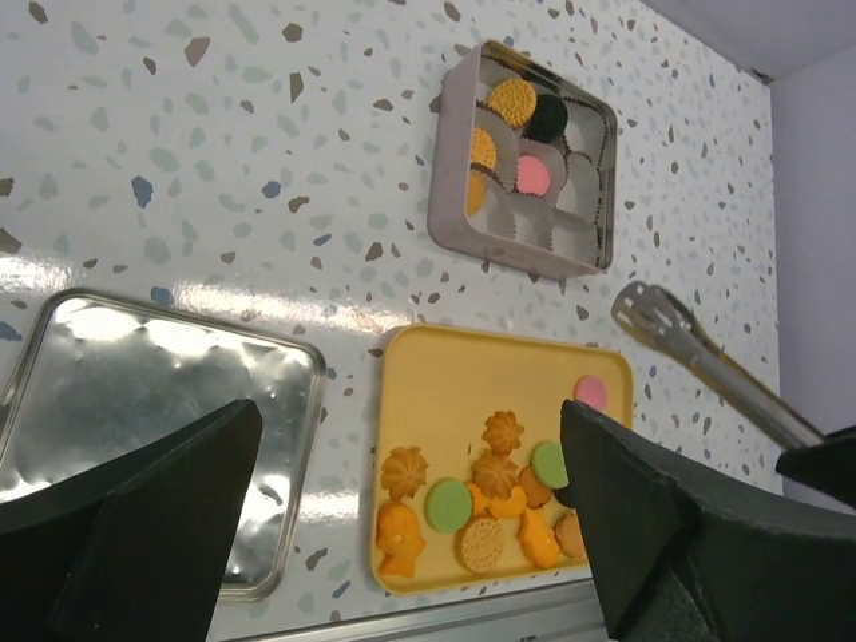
**Could you tell me how far to the left or right the pink disc seen at (590, 391) is from the fingers? Reply in plain English.**
Approximately 0.172 m to the right.

**How far in front of the tool tip does the yellow plastic tray seen at (450, 377) sit along the gripper's axis, ignoring sideways offset? Reply in plain English.**
0.195 m along the approach axis.

**How much approach distance remains between the fingertips and the pink disc seen at (590, 391)? Reply in plain English.**
0.233 m or so.

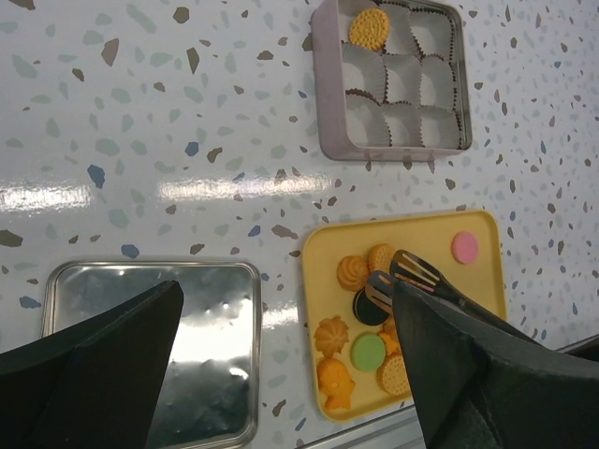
**Could you tell me how far to the left or right the tray seen at (423, 234) is from the fingers? Reply in plain English.**
Approximately 0.163 m to the right.

**How far in front of the tool tip does the tray seen at (423, 234) sit along the gripper's axis, ignoring sideways offset? Reply in plain English.**
0.227 m along the approach axis.

